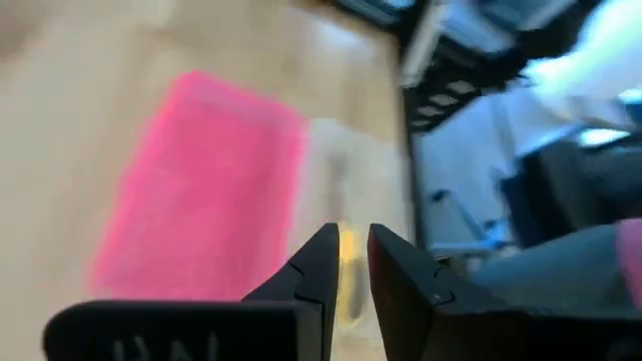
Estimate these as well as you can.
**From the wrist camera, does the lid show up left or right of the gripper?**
Left.

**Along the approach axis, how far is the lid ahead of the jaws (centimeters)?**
19.0 cm.

